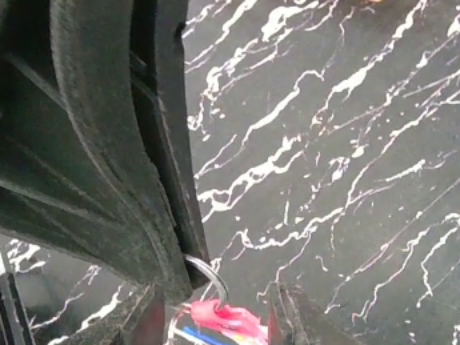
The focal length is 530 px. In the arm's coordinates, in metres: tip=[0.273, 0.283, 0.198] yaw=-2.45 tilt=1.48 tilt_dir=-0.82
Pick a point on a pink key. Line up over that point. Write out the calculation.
Pink key: pixel (223, 316)
Spot straight below the gripper: (215, 290)
Gap right in the image ~ -0.014 m
Gap up in the image ~ 0.005 m, ignoring height (the point only appears below the landing spot because of the viewpoint)
Image right, in the arm's axes = (cos(yaw), sin(yaw)) = (cos(-2.45), sin(-2.45)) = (-0.770, -0.638)
Image up, in the arm's axes = (-sin(yaw), cos(yaw)) = (0.638, -0.770)
Move = gap right * image right + gap up * image up = -0.014 * (-0.770, -0.638) + 0.005 * (0.638, -0.770) = (0.014, 0.005) m
Goal = tip + move = (0.273, 0.283) + (0.014, 0.005) = (0.287, 0.288) m
Distance to move = sqrt(0.014**2 + 0.005**2) = 0.015 m
Lined up already (within 0.02 m)? 0.015 < 0.02, so yes
